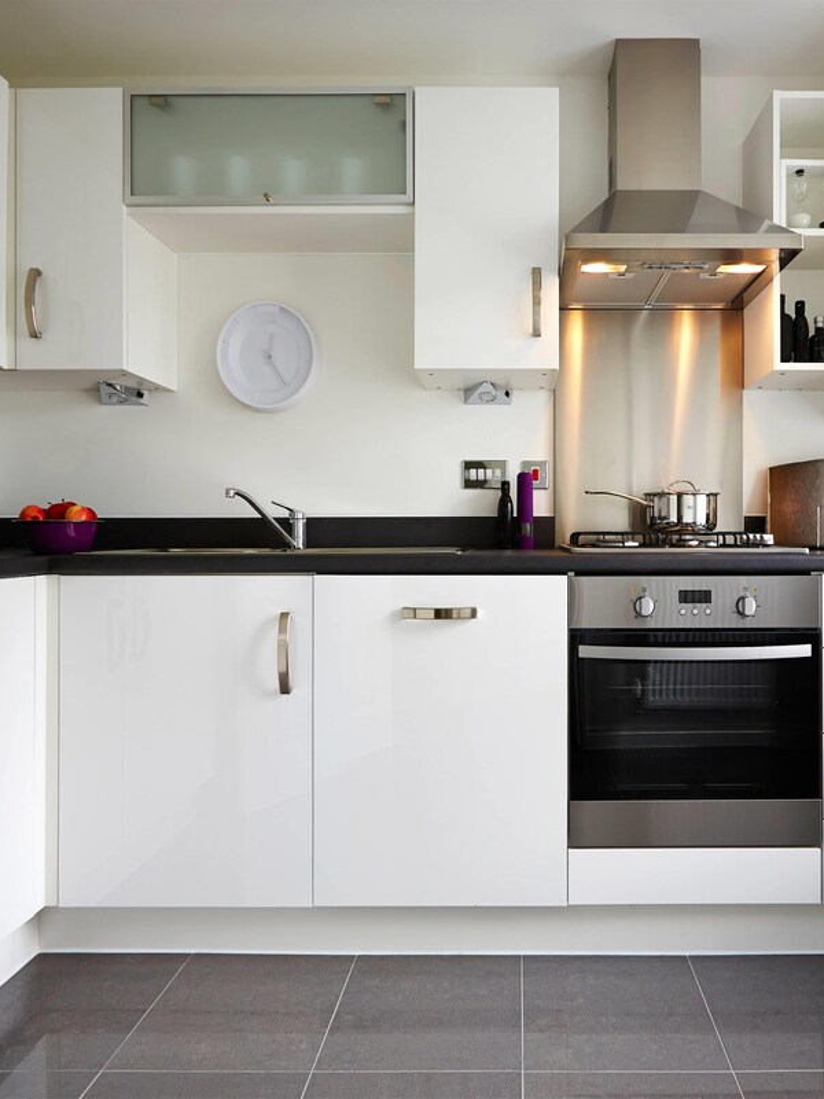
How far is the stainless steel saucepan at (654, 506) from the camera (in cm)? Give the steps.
Edge pixels: (584, 492), (719, 495)
Physical span: about 38.8 cm
Apparent span = sqrt((719 - 584)^2 + (495 - 492)^2) = 135 px
Focal length: about 870 px
Distance from the camera = focal length * physical span / apparent span = 870 * 38.8 / 135 = 250.0 cm
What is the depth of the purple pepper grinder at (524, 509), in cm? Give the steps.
Edge pixels: (524, 470), (524, 549)
Physical span: about 23.9 cm
Apparent span = 549 - 470 = 79 px
Distance from the camera = focal length * physical span / apparent span = 870 * 23.9 / 79 = 263.2 cm
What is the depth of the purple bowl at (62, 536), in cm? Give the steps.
Edge pixels: (15, 524), (99, 526)
Physical span: about 21.3 cm
Apparent span = sqrt((99 - 15)^2 + (526 - 524)^2) = 84 px
Distance from the camera = focal length * physical span / apparent span = 870 * 21.3 / 84 = 220.6 cm
